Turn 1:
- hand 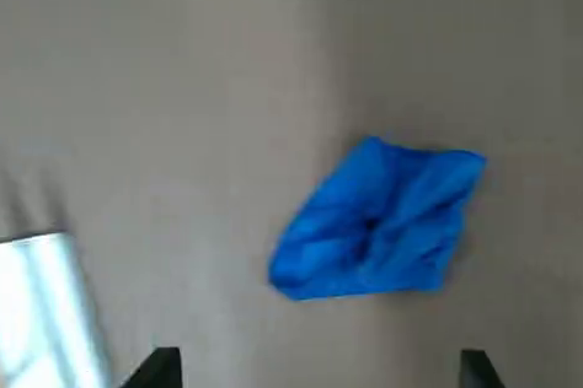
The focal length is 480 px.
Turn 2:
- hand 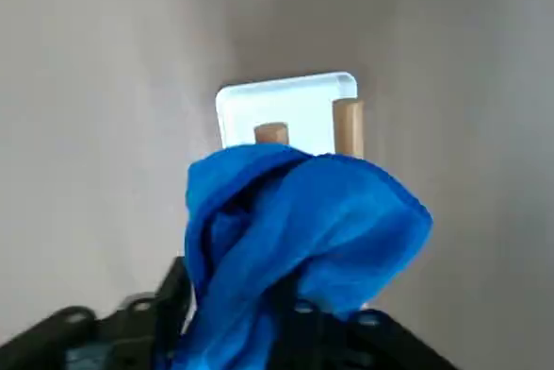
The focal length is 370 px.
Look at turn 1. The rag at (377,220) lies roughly 28.6 cm from the fingertips.
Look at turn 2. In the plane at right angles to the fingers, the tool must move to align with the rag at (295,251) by 2.3 cm to the right and 2.0 cm up.
